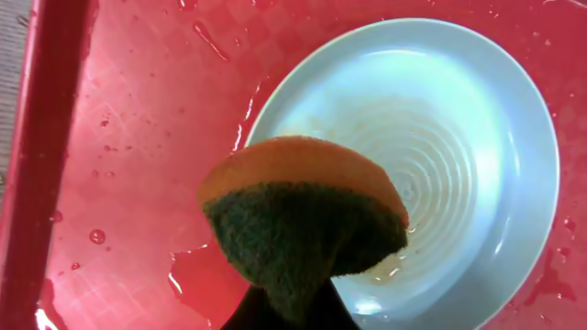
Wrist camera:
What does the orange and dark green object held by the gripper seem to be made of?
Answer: Sponge with a scouring layer
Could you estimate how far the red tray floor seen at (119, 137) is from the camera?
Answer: 147 mm
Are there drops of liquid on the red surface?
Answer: Yes, drops of liquid are scattered on the red surface.
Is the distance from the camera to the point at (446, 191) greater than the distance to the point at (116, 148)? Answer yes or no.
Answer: yes
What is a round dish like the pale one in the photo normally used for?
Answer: Serving or holding food
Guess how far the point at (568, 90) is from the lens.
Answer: 189 mm
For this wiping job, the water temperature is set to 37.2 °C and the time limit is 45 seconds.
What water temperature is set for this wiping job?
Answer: The water temperature is set to 37.2 °C.
